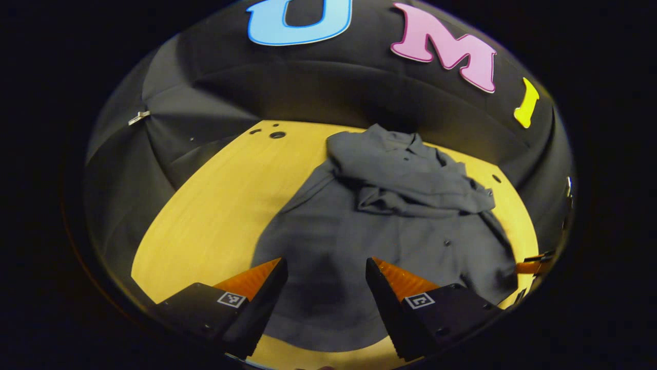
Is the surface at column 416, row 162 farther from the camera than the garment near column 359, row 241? Yes
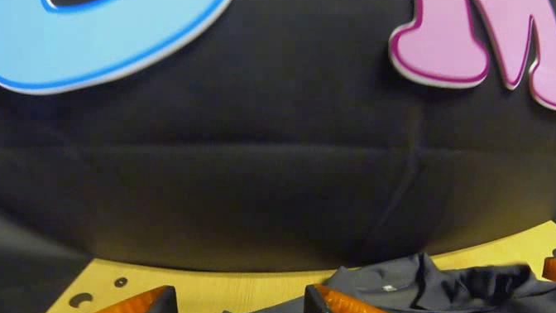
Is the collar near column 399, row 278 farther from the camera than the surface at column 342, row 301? Yes
